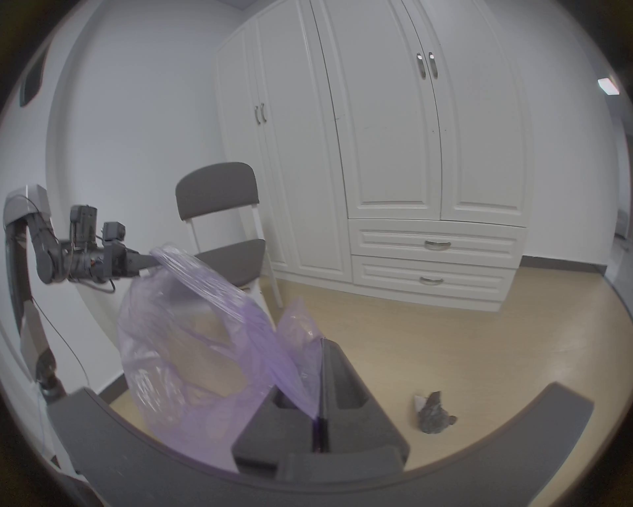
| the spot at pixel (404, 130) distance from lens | 508 millimetres |
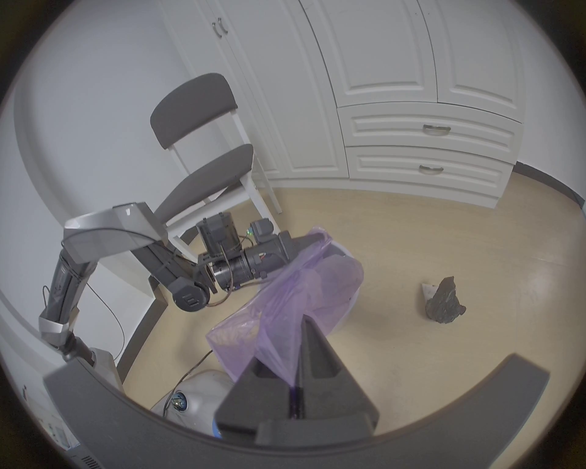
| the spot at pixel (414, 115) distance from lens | 410 millimetres |
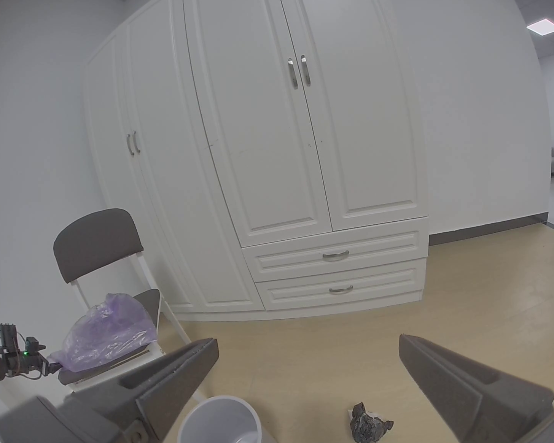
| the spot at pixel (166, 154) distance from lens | 809 millimetres |
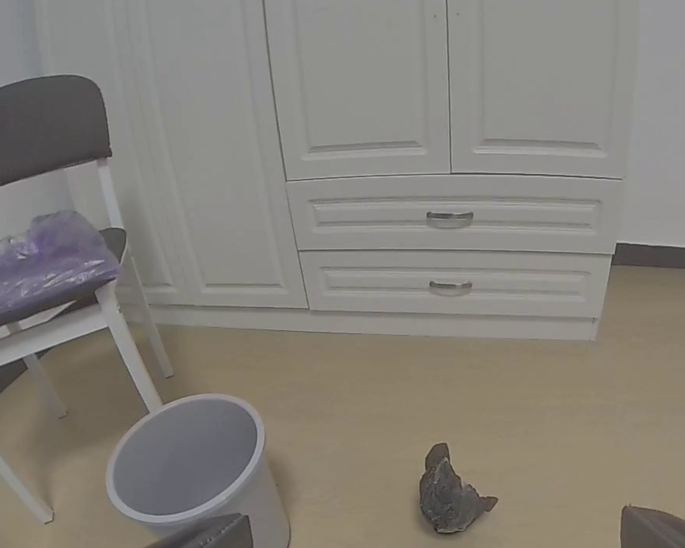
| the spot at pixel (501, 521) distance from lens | 551 millimetres |
